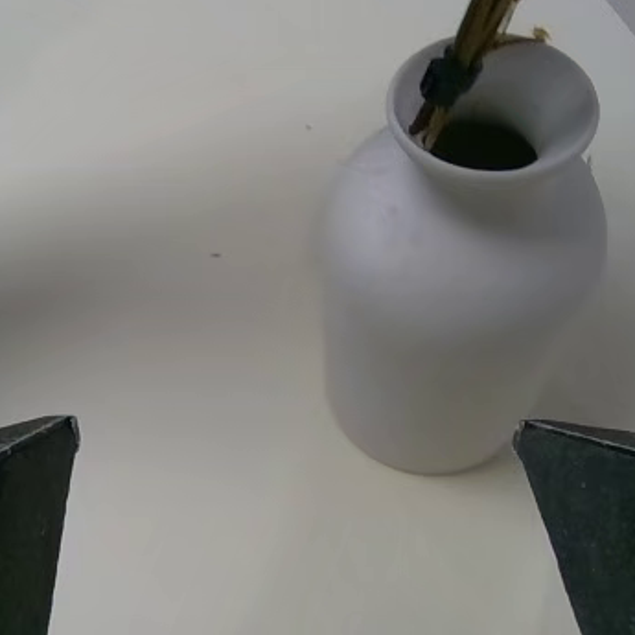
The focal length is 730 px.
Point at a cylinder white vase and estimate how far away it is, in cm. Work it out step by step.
Position in the image: (461, 269)
Edges: (323, 257), (604, 257)
Size in the image = 604 − 323 = 281 px
True size ≈ 7.7 cm
Distance from the camera = focal length × true size / size in the image = 730 × 7.7 / 281 = 20.0 cm
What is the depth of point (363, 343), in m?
0.23
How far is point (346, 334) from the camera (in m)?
0.23
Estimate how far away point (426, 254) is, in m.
0.19
